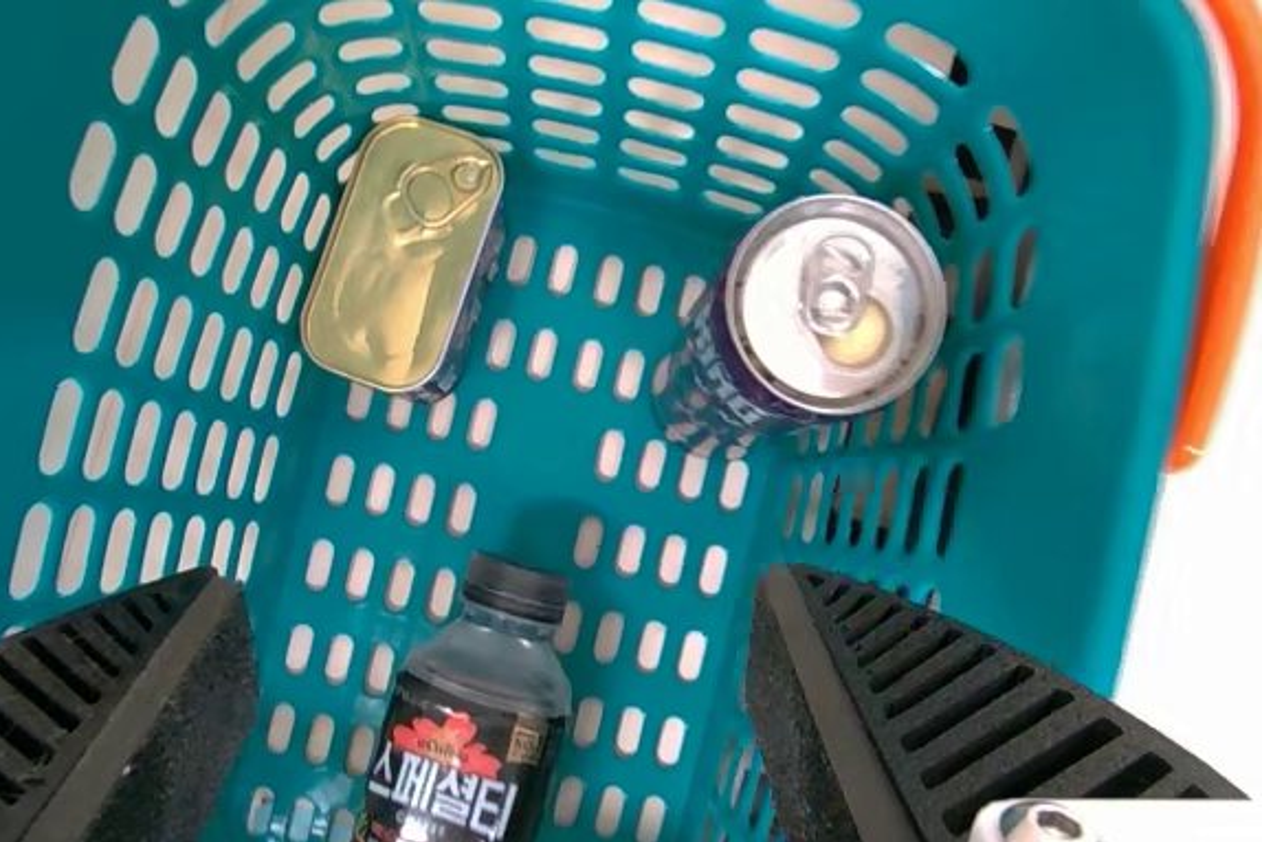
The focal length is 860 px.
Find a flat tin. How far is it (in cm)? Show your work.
Location: (401, 256)
Edges: (366, 385), (450, 125)
Apparent span = √((450 − 366)² + (385 − 125)²) = 273 px
Actual span ≈ 10.3 cm
Distance = focal length × actual span ÷ apparent span = 860 × 10.3 ÷ 273 = 32.4 cm
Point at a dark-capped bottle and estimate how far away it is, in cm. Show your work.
Location: (445, 827)
Edges: (371, 764), (542, 813)
Apparent span = √((542 − 371)² + (813 − 764)²) = 178 px
Actual span ≈ 6.4 cm
Distance = focal length × actual span ÷ apparent span = 860 × 6.4 ÷ 178 = 30.9 cm
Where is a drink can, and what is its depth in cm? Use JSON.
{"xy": [832, 306], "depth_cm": 21.4}
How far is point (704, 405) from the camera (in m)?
0.271
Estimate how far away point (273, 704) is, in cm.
36.9
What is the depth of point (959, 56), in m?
0.225
